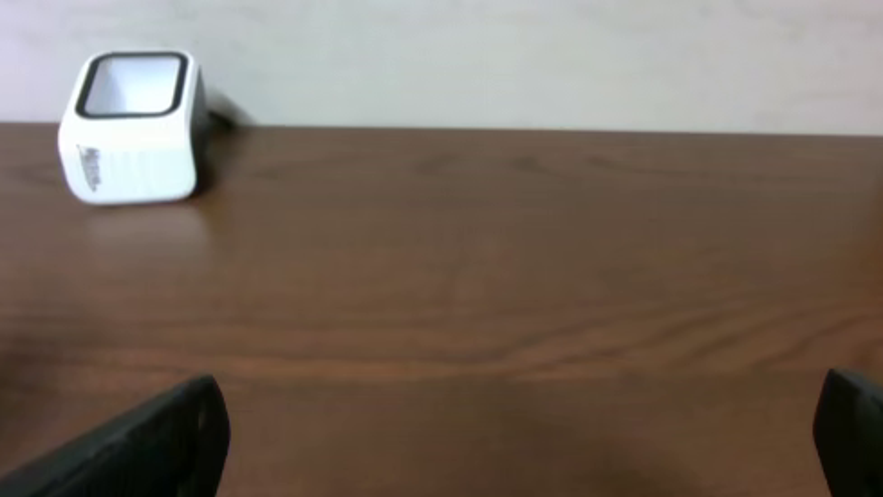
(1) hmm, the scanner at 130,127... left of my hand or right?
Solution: Going by the photo, left.
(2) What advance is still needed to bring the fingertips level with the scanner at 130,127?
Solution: Estimated 337 mm.
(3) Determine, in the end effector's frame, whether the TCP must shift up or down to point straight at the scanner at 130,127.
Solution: You'd move down.
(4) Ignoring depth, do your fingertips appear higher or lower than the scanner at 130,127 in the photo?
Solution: The fingertips are lower in the photo.
